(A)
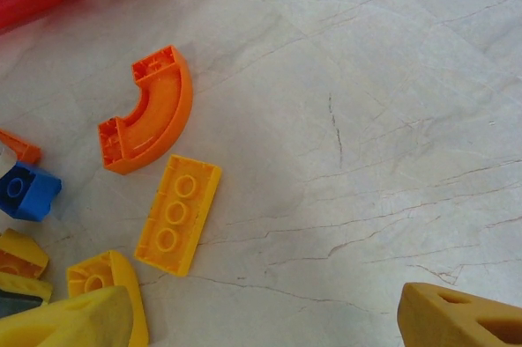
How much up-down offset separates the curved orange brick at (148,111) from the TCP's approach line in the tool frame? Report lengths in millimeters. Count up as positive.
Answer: 11
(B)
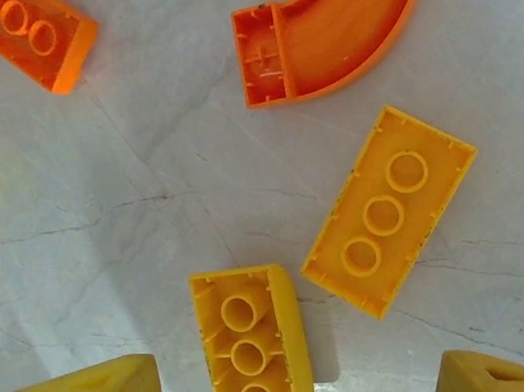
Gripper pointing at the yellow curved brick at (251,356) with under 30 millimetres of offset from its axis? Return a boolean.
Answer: false
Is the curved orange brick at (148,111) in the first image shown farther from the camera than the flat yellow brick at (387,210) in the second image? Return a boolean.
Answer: true
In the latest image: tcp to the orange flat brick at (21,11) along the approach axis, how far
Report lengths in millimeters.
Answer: 141
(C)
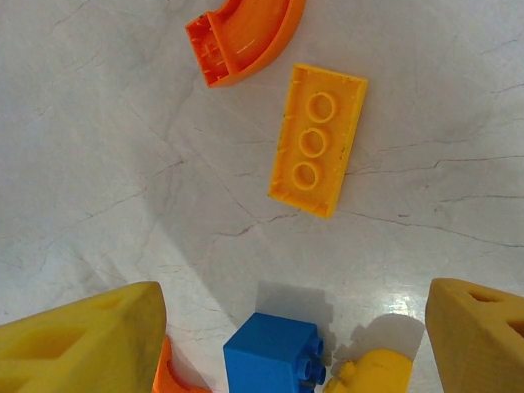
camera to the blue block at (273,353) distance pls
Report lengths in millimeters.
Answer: 186
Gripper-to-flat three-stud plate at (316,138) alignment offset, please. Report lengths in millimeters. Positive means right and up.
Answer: [11, 1]
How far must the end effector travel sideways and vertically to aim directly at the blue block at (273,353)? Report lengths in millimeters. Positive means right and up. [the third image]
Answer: [-9, -95]
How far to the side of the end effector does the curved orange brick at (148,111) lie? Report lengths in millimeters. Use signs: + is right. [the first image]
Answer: -73
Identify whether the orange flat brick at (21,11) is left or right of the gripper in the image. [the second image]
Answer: left
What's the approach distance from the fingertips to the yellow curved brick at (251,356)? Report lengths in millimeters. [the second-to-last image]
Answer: 66
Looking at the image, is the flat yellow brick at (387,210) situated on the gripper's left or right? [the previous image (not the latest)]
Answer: right
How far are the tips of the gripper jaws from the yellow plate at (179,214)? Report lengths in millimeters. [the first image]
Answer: 117
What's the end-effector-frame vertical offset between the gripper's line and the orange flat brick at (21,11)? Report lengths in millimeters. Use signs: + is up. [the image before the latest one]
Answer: 49
